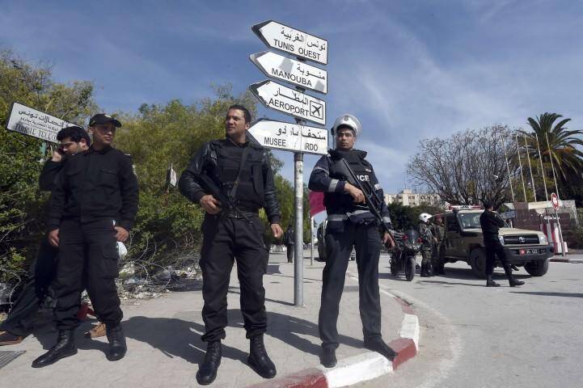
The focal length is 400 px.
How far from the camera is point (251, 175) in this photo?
10.5ft

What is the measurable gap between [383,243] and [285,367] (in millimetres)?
1476

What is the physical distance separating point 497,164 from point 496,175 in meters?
0.86

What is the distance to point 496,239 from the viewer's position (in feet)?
26.8

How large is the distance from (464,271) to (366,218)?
10251 mm

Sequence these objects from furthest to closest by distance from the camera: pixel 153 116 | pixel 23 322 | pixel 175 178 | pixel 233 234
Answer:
pixel 153 116, pixel 175 178, pixel 23 322, pixel 233 234

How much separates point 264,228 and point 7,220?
11.6 feet

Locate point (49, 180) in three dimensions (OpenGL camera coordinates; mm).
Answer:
(-2146, 118, -3582)

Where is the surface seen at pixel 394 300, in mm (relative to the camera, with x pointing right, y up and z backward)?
(1653, -1712, -6496)

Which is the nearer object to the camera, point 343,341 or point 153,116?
point 343,341

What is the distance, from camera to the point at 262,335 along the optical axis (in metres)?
3.10

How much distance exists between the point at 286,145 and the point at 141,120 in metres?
12.5

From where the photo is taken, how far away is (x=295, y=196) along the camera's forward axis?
18.5 ft

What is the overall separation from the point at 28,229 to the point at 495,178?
31584 mm

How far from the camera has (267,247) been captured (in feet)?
10.8

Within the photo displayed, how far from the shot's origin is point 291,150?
5.45 meters

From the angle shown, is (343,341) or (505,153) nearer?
(343,341)

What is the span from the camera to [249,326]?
10.1 feet

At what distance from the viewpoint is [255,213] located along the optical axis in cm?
324

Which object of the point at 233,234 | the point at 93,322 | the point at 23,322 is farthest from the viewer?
the point at 93,322

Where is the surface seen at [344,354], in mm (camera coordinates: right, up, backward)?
(440, -1323, -3326)

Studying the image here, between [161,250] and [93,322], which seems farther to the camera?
[161,250]

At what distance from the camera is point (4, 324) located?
356 centimetres
